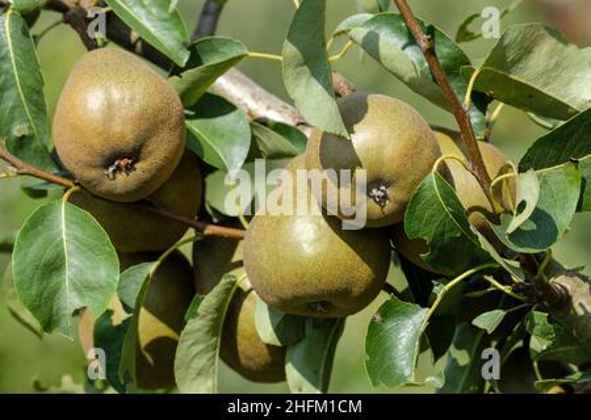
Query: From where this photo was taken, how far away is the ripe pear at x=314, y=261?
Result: 0.786 m
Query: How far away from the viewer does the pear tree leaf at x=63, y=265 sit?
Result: 0.806 m
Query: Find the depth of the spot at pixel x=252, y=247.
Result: 0.806 m
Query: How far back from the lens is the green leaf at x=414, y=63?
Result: 0.791 m
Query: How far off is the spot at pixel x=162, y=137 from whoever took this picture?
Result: 0.810 m
